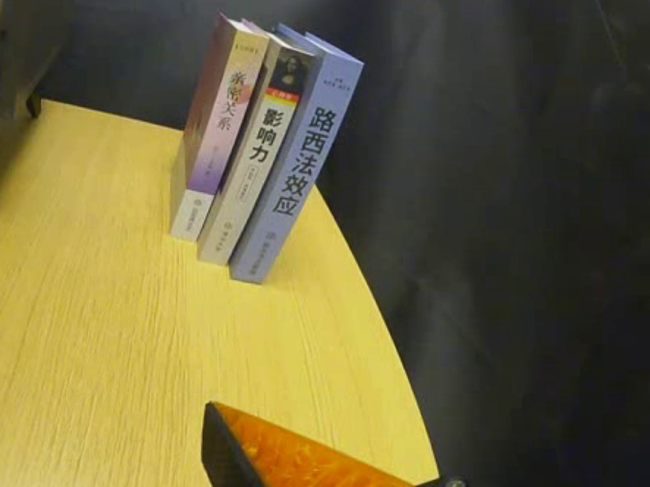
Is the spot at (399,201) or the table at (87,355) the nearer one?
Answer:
table at (87,355)
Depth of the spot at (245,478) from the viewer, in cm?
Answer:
10.7
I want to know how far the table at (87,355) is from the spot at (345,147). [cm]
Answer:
78.6
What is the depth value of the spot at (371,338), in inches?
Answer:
17.0
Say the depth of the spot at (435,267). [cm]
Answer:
84.4
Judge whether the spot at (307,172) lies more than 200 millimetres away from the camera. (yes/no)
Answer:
Yes.
